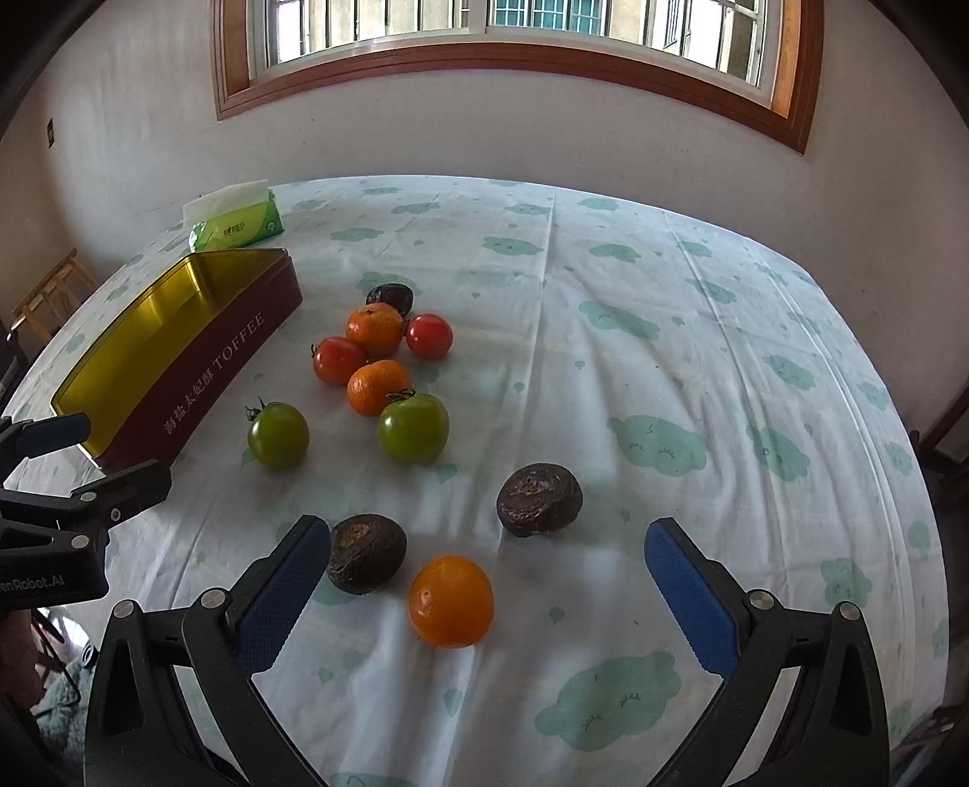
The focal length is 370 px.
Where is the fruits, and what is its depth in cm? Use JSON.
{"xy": [387, 376], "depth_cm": 20.1}
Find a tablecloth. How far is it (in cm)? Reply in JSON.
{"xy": [696, 338], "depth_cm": 28.7}
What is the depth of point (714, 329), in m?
0.30
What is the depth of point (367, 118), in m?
0.65
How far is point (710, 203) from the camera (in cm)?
63.6
